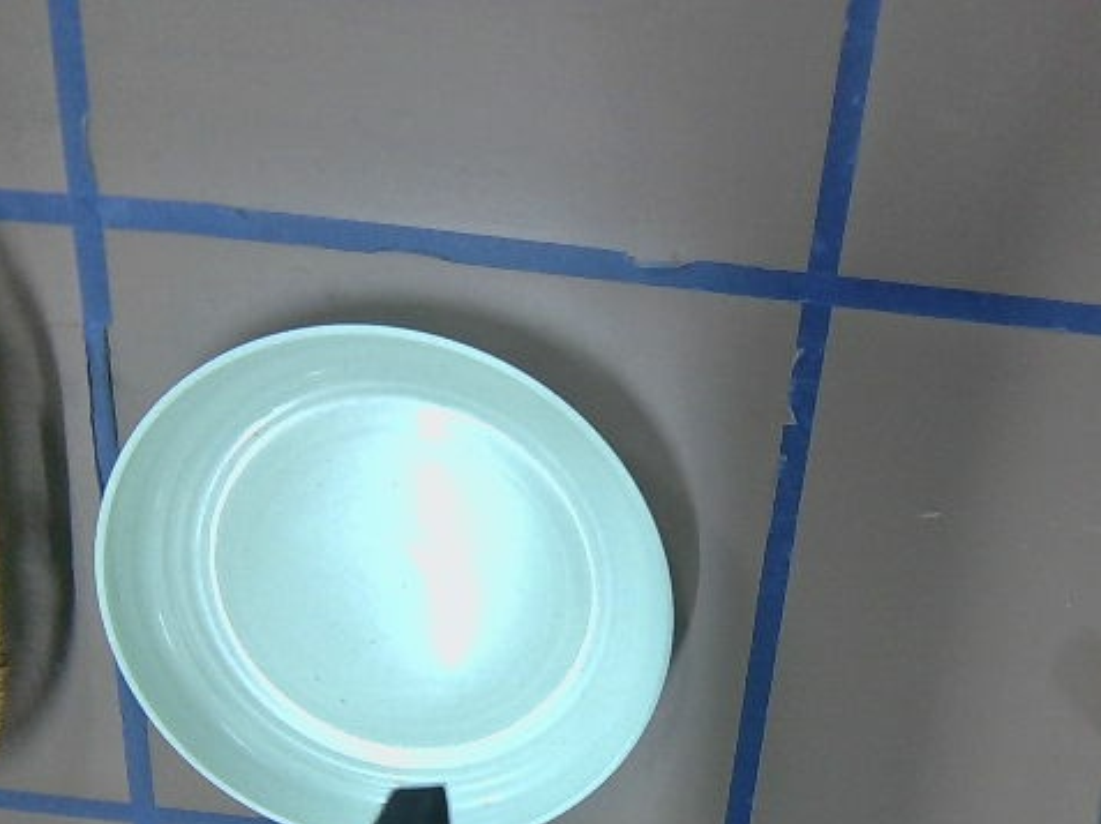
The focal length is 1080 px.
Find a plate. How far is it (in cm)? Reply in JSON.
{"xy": [388, 578], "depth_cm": 38.5}
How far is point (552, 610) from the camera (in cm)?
38.8
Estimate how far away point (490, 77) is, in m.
0.328
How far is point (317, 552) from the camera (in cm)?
38.1
